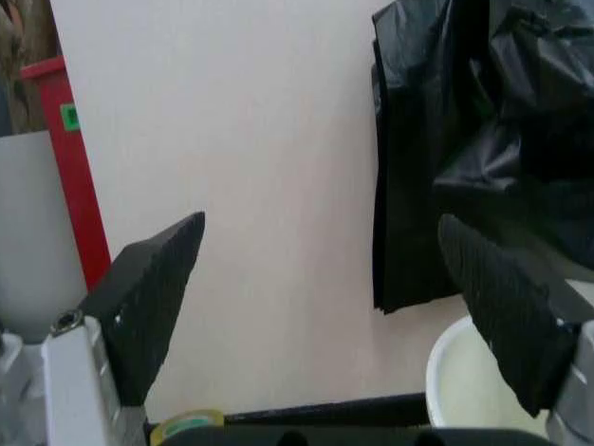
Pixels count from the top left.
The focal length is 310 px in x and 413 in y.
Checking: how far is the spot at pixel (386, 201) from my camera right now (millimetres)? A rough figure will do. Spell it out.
four hundred twenty-four millimetres
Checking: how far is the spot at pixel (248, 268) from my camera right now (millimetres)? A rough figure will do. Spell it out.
five hundred thirty-four millimetres
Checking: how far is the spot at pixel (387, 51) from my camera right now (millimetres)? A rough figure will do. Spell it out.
three hundred ninety-two millimetres
